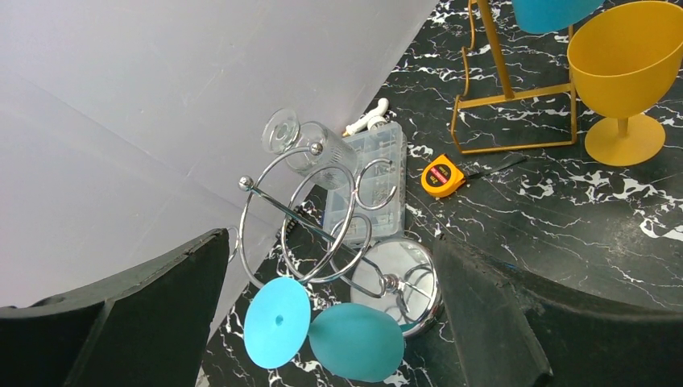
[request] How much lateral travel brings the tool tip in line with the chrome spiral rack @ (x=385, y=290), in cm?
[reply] Right by 7.3 cm
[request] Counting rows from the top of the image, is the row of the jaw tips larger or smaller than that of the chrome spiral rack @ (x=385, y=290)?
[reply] Smaller
